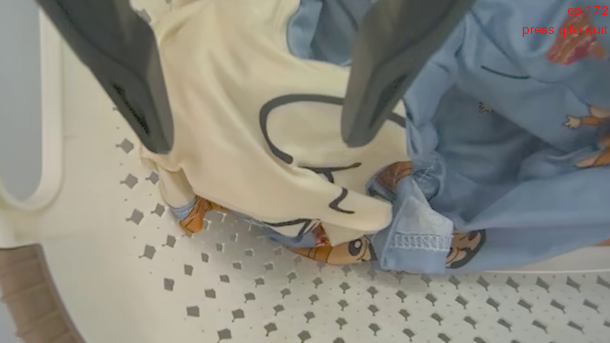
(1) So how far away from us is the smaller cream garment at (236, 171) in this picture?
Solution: 147 millimeters
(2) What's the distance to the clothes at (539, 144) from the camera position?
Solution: 179 millimeters
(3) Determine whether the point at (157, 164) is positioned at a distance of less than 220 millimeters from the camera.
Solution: yes
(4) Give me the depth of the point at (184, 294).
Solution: 133 millimeters
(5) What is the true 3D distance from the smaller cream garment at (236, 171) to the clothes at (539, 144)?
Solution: 118 millimeters
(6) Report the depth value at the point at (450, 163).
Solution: 188 millimeters
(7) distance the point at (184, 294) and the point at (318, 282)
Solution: 62 millimeters
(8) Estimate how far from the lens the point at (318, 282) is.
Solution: 175 millimeters
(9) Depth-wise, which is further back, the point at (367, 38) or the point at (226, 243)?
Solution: the point at (226, 243)
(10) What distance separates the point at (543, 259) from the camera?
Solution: 184 millimeters
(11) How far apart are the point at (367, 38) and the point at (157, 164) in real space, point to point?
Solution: 90 millimeters
